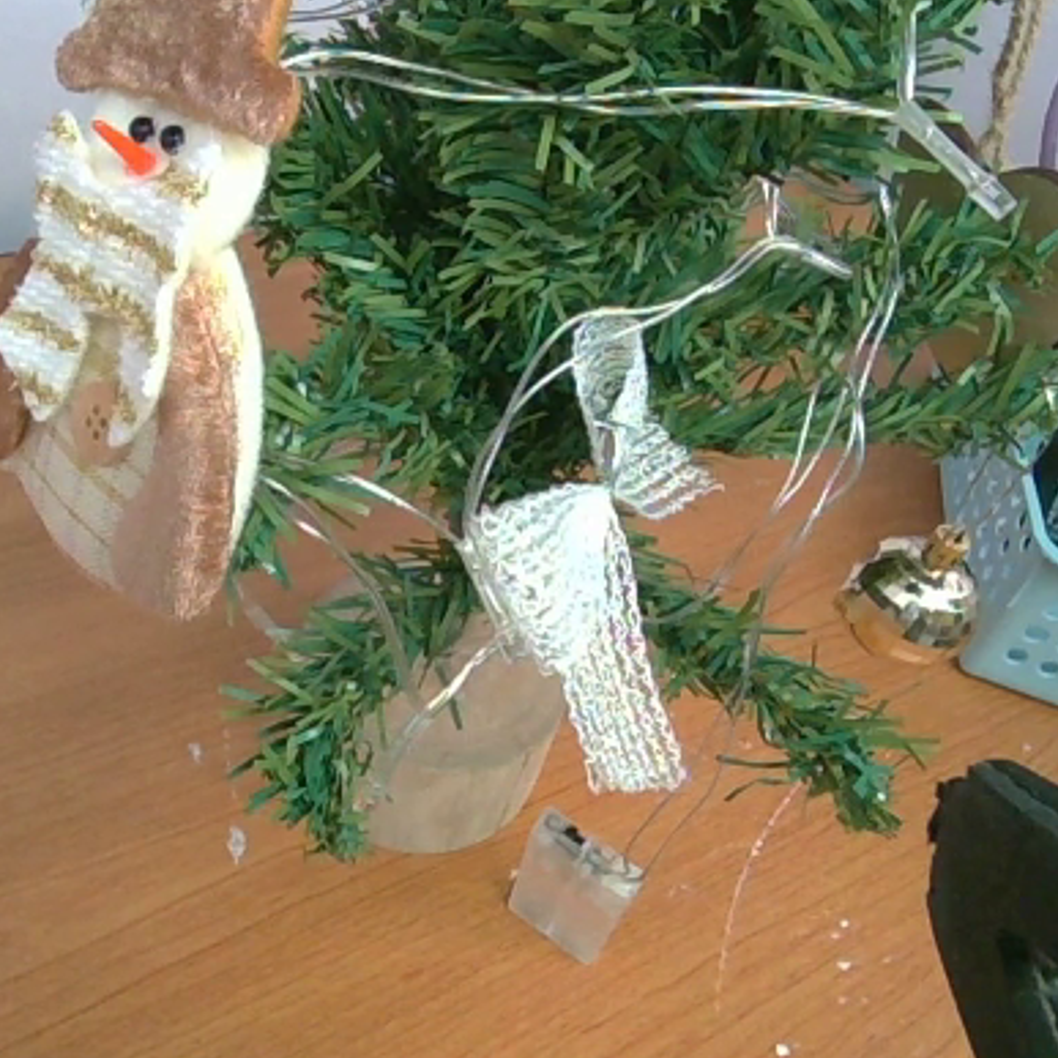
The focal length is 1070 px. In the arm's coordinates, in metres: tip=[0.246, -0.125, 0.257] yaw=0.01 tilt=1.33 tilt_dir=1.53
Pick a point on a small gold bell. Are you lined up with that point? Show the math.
Small gold bell: at (906, 600)
Spot straight below the gripper: below the image
Offset right in the image ≈ 0.158 m
Offset up in the image ≈ 0.155 m
Image right, in the arm's axes = (cos(yaw), sin(yaw)) = (cos(0.01), sin(0.01)) = (1.000, 0.010)
Image up, in the arm's axes = (-sin(yaw), cos(yaw)) = (-0.010, 1.000)
Move = offset right × image right + offset up × image up = 0.158 × (1.000, 0.010) + 0.155 × (-0.010, 1.000) = (0.156, 0.157) m
New position = tip + move = (0.246, -0.125) + (0.156, 0.157) = (0.402, 0.032) m
Length of the move = √(0.156² + 0.157²) = 0.221 m
Lined up (within 0.02 m)? 0.221 ≥ 0.02, so no
